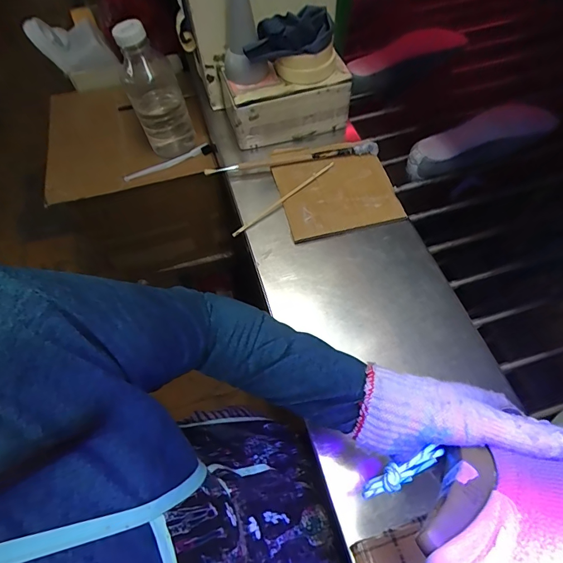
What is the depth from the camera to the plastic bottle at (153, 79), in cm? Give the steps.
Edges: (124, 20), (179, 156)
Actual span across the view ≈ 25.8 cm
Span in pixels = √((179 - 124)² + (156 - 20)²) = 147 px
Focal length ≈ 390 px
Depth = focal length · actual span / span in pixels = 390 · 25.8 / 147 = 68.4 cm
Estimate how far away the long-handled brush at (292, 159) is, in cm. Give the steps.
Edges: (205, 170), (377, 147)
Actual span across the view ≈ 27.3 cm
Span in pixels = √((377 - 205)² + (170 - 147)²) = 174 px
Depth = focal length · actual span / span in pixels = 390 · 27.3 / 174 = 61.2 cm
